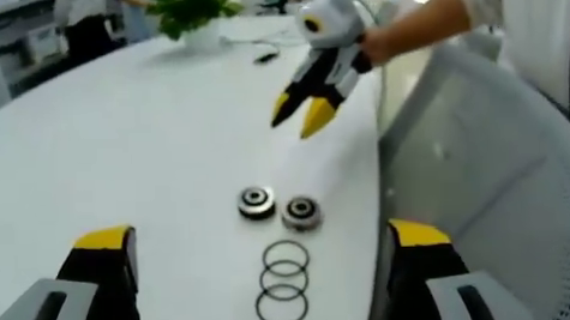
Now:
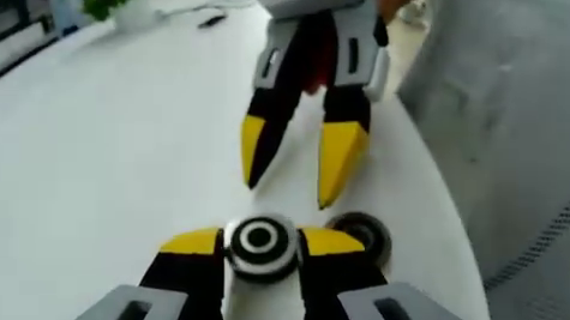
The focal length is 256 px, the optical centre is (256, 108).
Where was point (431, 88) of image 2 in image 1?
[403, 136]
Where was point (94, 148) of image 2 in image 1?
[170, 140]
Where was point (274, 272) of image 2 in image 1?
[257, 213]
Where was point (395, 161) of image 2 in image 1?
[351, 179]
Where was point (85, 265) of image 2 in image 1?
[158, 201]
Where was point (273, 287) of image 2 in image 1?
[255, 223]
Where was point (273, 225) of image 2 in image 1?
[263, 192]
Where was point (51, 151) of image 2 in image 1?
[136, 137]
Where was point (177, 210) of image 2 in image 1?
[217, 181]
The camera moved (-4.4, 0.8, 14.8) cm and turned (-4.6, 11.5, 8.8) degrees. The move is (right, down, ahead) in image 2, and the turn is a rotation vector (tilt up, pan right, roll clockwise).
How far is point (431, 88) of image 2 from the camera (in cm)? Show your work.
Match in image 1: (403, 136)
Lens distortion: too large to triangulate
Depth: about 24.5 cm
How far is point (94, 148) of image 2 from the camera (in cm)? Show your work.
Match in image 1: (170, 140)
Lens distortion: too large to triangulate
Depth: about 23.1 cm
